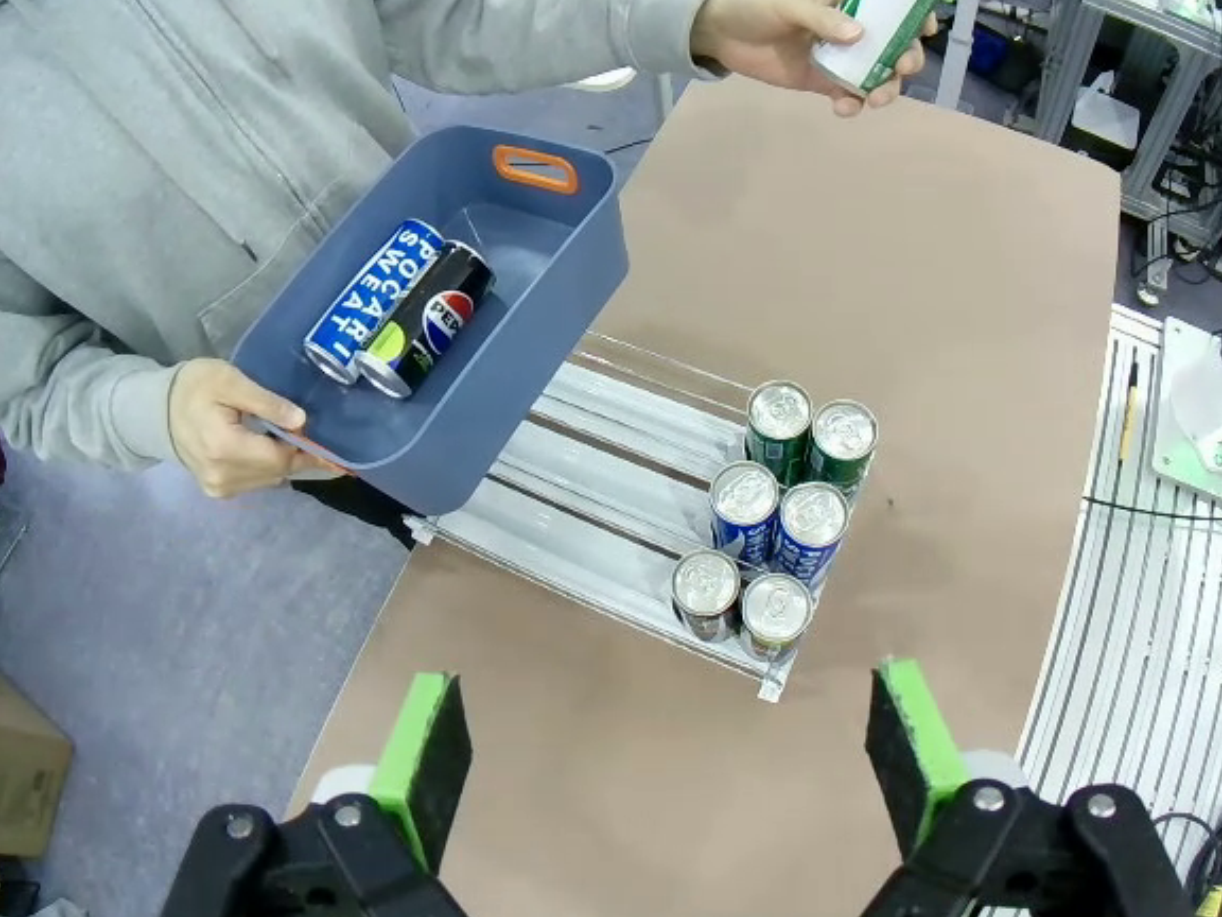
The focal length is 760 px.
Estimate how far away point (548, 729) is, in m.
0.640
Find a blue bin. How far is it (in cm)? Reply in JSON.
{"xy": [531, 202], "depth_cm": 59.9}
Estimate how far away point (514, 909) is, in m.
0.571
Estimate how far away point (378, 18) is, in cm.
58.1
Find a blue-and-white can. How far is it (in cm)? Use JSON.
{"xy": [404, 257], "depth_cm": 54.2}
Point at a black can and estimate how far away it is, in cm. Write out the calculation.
Position in the image: (446, 298)
Edge pixels: (375, 387), (479, 255)
Apparent span = √((479 - 375)² + (387 - 255)²) = 168 px
Real span ≈ 12.1 cm
Distance = focal length × real span / apparent span = 760 × 12.1 / 168 = 54.7 cm
